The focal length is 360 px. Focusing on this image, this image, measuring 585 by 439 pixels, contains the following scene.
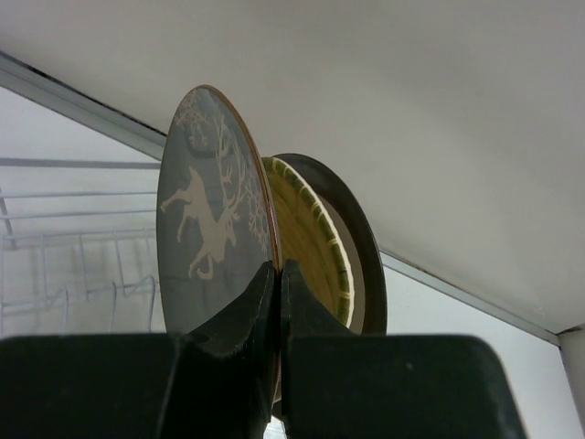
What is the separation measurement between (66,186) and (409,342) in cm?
43.9

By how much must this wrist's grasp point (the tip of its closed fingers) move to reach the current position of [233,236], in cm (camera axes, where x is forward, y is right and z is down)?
(3.9, -2.6, -1.2)

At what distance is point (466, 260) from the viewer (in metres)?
0.606

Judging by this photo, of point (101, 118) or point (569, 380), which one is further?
point (569, 380)

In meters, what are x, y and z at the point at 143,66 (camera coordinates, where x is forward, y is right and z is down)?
(0.413, -0.173, -0.179)

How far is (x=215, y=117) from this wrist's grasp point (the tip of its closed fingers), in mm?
94

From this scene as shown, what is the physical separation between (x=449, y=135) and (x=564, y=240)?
0.278m

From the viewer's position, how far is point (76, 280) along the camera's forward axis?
1.141 ft

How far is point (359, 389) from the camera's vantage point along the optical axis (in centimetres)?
3.0

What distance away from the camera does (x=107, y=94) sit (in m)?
0.452

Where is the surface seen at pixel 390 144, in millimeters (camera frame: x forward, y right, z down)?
(444, 119, -96)

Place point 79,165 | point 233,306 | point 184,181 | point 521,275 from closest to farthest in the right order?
point 233,306
point 184,181
point 79,165
point 521,275

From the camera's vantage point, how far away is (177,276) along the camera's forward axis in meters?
0.246

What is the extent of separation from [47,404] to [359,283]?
0.212 m

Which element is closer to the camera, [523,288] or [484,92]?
[484,92]

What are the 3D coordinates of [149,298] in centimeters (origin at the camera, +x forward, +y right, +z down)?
(37.3, -15.0, 7.9)

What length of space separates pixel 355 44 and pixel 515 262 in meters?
0.454

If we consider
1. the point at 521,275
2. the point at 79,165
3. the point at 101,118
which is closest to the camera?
the point at 79,165

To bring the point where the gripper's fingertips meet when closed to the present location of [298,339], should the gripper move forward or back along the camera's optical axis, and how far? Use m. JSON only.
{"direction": "back", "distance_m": 0.116}

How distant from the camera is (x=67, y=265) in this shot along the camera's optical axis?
0.350 metres

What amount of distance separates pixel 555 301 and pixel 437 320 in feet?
0.932

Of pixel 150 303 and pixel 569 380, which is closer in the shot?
pixel 150 303

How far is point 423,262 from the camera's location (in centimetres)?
62.8

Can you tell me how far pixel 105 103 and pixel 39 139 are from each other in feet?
0.328

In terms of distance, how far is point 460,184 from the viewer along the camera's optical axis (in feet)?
1.568

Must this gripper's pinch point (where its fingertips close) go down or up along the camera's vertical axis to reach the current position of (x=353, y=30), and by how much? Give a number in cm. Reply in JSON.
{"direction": "up", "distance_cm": 20.2}

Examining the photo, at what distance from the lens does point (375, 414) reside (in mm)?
29
